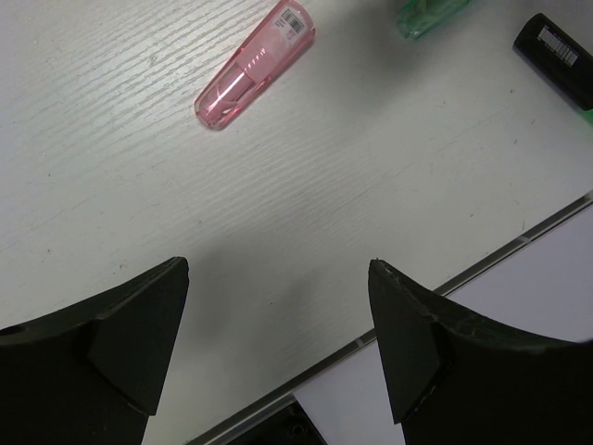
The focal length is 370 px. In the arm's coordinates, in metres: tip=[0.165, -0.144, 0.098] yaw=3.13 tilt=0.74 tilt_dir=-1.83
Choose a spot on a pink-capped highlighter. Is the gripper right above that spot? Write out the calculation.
Pink-capped highlighter: pixel (284, 32)
Going straight down, the gripper lands at: (252, 228)
Offset right in the picture ~ 0.018 m
Offset up in the picture ~ 0.113 m
Picture right, in the arm's axes = (cos(yaw), sin(yaw)) = (cos(3.13), sin(3.13)) = (-1.000, 0.012)
Picture up, in the arm's axes = (-sin(yaw), cos(yaw)) = (-0.012, -1.000)
Move = offset right * picture right + offset up * picture up = 0.018 * (-1.000, 0.012) + 0.113 * (-0.012, -1.000) = (-0.019, -0.113) m
New position = tip + move = (0.165, -0.144) + (-0.019, -0.113) = (0.146, -0.257) m
Length of the move = sqrt((-0.019)**2 + (-0.113)**2) = 0.115 m
Lined up (within 0.02 m)? 0.115 >= 0.02, so no
